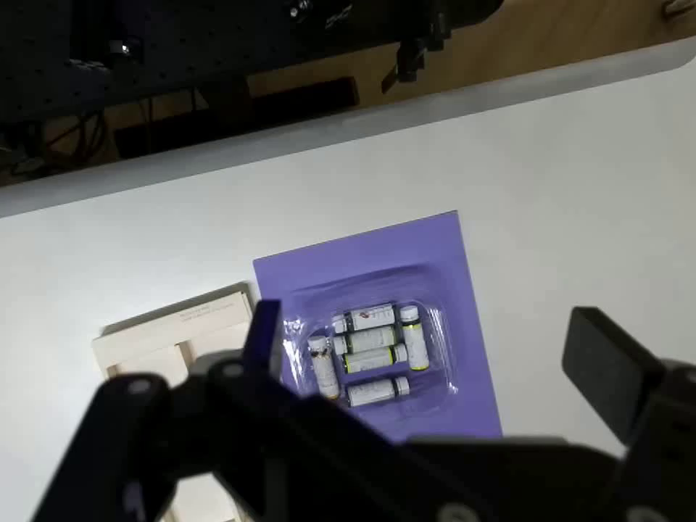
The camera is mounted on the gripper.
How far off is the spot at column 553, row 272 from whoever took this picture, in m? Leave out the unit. 0.695
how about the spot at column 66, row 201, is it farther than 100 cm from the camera No
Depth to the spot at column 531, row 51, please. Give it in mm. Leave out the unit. 1512
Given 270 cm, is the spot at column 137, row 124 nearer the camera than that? Yes
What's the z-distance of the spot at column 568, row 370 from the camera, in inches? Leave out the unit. 6.4
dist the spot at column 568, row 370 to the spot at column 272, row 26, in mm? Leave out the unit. 554
